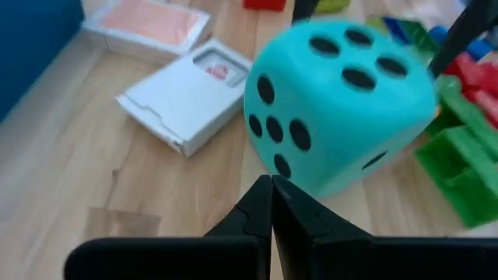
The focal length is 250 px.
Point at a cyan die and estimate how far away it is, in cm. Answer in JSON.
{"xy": [339, 96], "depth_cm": 10.9}
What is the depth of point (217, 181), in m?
0.165
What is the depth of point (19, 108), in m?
0.173
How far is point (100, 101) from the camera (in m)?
0.187
